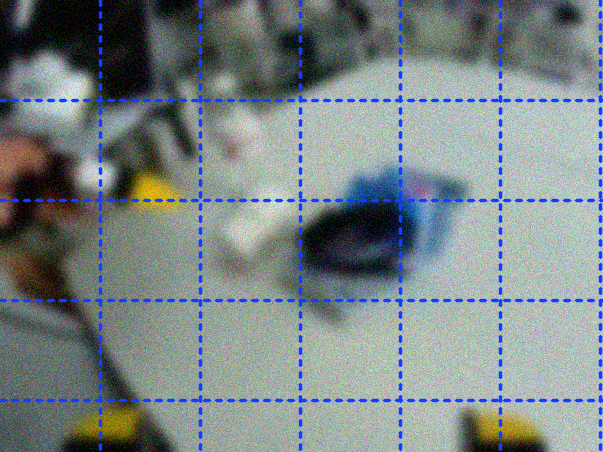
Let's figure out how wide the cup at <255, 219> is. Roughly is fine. 6 centimetres
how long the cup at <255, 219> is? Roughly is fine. 9 centimetres
